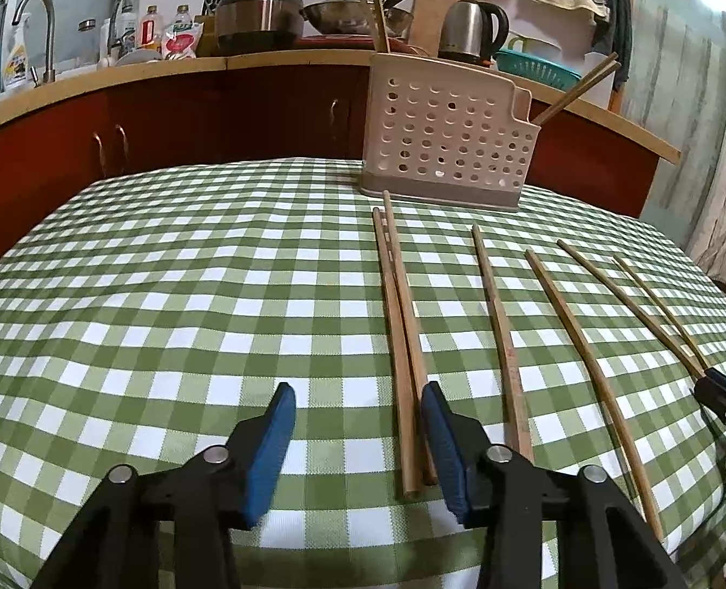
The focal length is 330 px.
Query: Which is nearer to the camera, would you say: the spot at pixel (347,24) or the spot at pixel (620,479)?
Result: The spot at pixel (620,479).
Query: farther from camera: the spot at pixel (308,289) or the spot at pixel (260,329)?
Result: The spot at pixel (308,289).
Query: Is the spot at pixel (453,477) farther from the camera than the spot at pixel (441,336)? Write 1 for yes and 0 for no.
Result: 0
